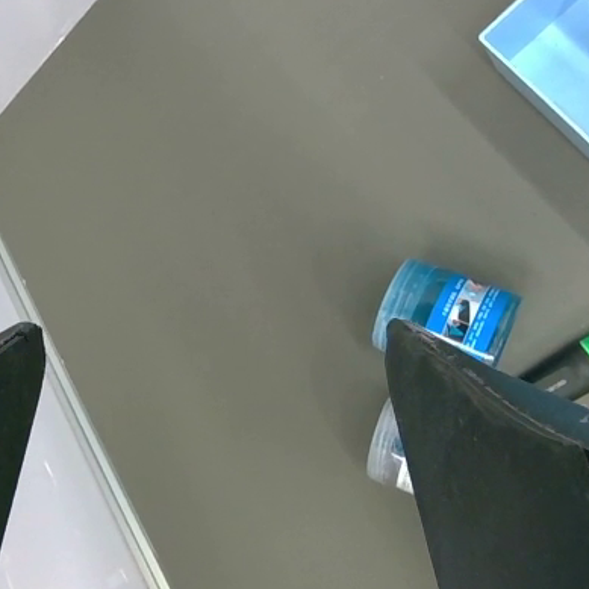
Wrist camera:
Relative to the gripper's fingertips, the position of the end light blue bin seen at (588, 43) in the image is higher.
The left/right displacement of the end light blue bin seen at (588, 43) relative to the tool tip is 23 cm to the right.
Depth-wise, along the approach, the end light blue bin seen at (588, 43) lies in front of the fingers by 26 cm.
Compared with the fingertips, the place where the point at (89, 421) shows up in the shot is lower.
